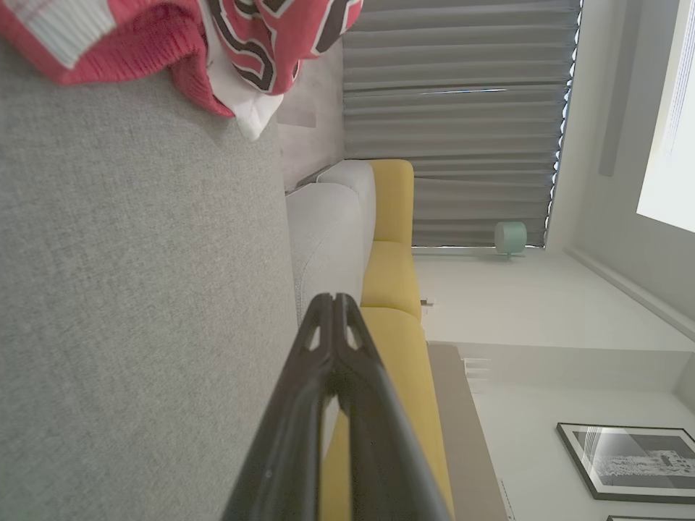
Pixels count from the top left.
> camera to the spot at (x=148, y=272) distance pls
Answer in a sentence.
The spot at (x=148, y=272) sits about 0.16 metres away.
> Which is closest to the camera between the spot at (x=607, y=113) and the spot at (x=541, y=318)? Answer in a sentence.
The spot at (x=541, y=318) is the nearer one.
> I want to know how far the spot at (x=562, y=480) is from the camera. Answer in a sentence.
The depth is 1.47 metres.
> Compare the depth of the spot at (x=435, y=76) and the spot at (x=548, y=363). Which is farther? Answer in a sentence.
The spot at (x=435, y=76) lies farther out.
> The spot at (x=649, y=136) to the spot at (x=548, y=363), how far? Tell me briefly.
Approximately 1.95 metres.
> Along the viewing direction, how far away is the spot at (x=649, y=136)? Tell me briefly.
Depth: 2.65 metres.
> If I drew a straight line from the spot at (x=148, y=272) to the spot at (x=541, y=318), how long would it be? Answer in a sentence.
I get 2.53 metres.
